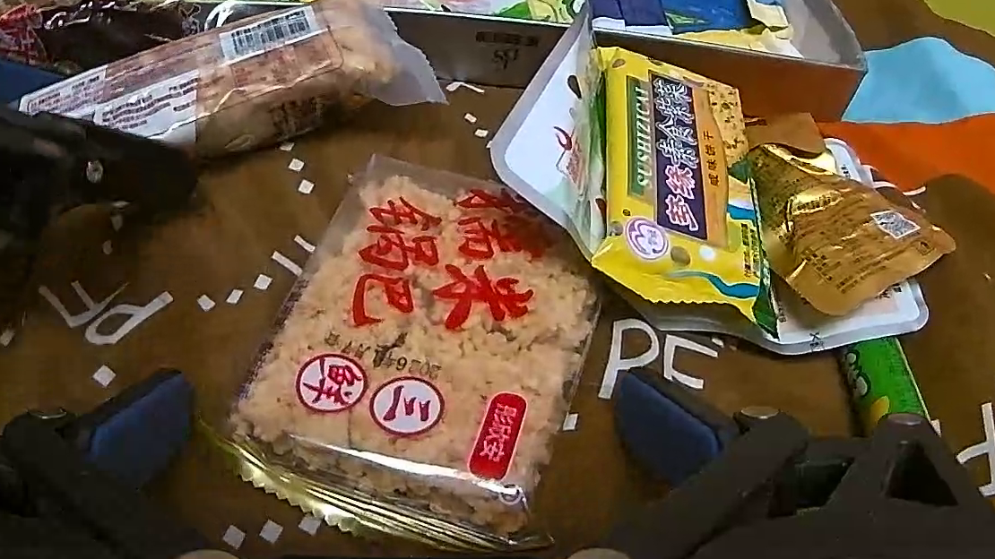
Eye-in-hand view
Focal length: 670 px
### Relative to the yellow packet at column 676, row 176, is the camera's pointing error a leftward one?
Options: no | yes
yes

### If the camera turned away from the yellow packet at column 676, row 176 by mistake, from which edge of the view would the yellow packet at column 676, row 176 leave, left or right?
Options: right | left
right

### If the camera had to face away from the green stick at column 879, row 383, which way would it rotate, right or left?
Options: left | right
left

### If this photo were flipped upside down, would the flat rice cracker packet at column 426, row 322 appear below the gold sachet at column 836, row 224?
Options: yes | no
no

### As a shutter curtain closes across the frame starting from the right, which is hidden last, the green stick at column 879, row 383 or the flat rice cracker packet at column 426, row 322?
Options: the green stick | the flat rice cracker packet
the flat rice cracker packet

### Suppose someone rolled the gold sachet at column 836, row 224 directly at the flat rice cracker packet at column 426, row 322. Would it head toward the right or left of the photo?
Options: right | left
left

